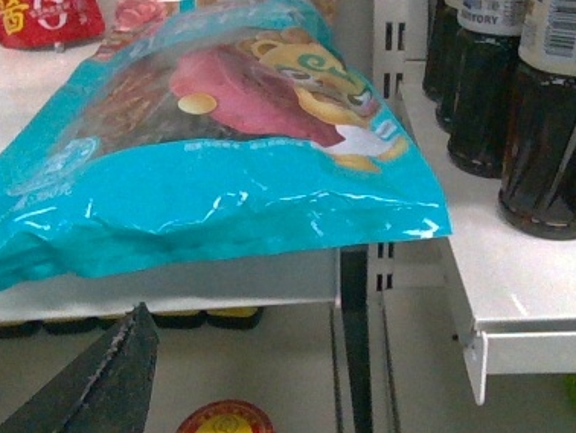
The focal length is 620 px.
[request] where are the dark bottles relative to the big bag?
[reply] They're on the white shelf to the right of the bag.
[request] Compute the depth of pixel (567, 60) in camera coordinates. In centimetres, please. A rough figure will do.
[reply] 30 cm
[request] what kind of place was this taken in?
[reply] Store shelving
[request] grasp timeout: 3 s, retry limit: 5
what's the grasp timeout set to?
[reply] The grasp timeout is 3 s.
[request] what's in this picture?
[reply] A shiny packaged product with a cartoon animal on it overhangs a white store shelf, with dark bottles on another shelf and a dark gripper part at the lower left.
